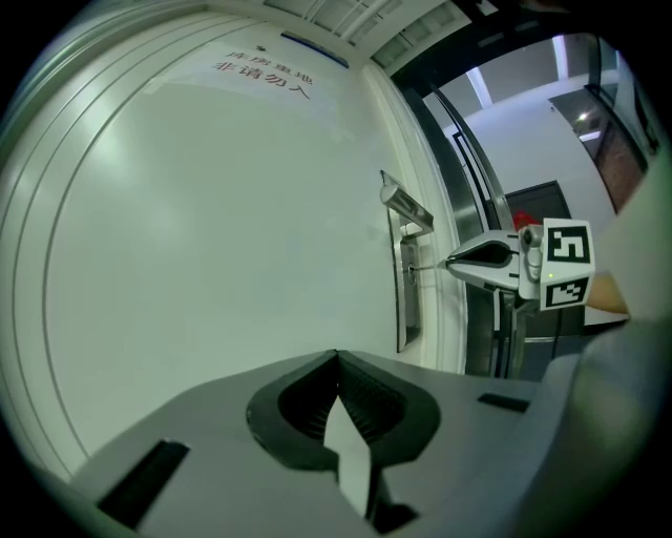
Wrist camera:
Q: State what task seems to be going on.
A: Unlocking or opening a door
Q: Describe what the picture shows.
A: A fisheye view from a gripper shows a white door with red Chinese lettering and a metal handle, while a second gripper with black-and-white markers reaches toward the lock area.
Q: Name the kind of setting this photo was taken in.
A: Indoors, in front of a door
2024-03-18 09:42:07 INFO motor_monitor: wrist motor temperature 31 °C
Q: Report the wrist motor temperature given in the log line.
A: The wrist motor temperature is 31 °C.
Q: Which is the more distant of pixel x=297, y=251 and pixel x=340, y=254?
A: pixel x=340, y=254
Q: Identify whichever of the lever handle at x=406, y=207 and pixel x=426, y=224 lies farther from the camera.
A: pixel x=426, y=224
